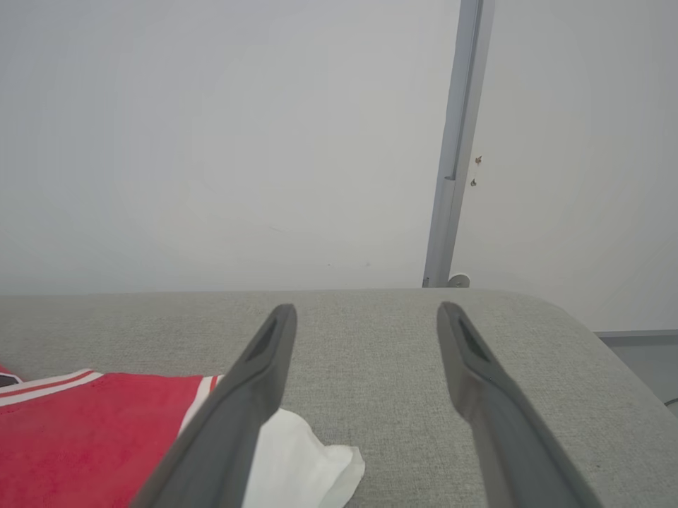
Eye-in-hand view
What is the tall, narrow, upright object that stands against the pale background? It is a grey post.
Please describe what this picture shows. An open two-fingered gripper is positioned over a grey surface on which a red and white piece of fabric lies, with a pale wall and a vertical grey post behind it.
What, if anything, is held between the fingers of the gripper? Nothing is held.
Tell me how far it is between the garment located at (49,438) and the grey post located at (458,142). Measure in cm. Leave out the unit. 59.7
